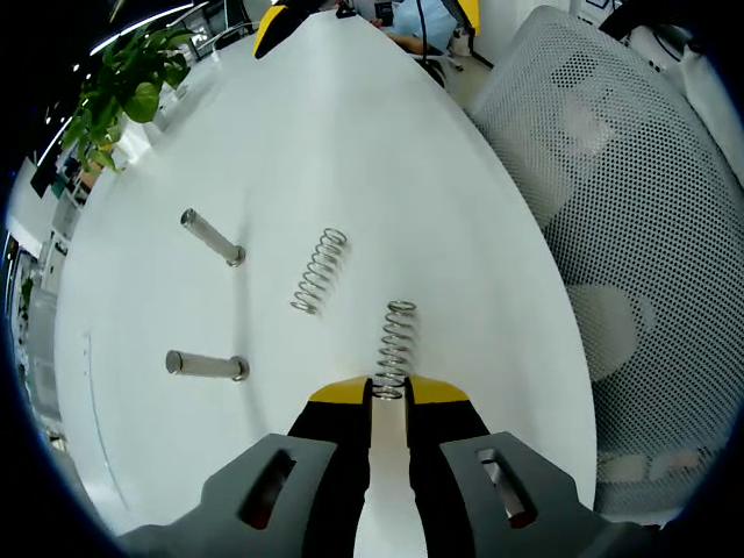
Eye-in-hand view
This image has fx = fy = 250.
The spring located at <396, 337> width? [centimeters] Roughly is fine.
roughly 2 cm
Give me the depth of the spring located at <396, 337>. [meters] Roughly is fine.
roughly 0.13 m
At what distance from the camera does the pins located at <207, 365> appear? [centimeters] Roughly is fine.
roughly 10 cm
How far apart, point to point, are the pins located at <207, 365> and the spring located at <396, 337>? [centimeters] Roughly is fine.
roughly 10 cm
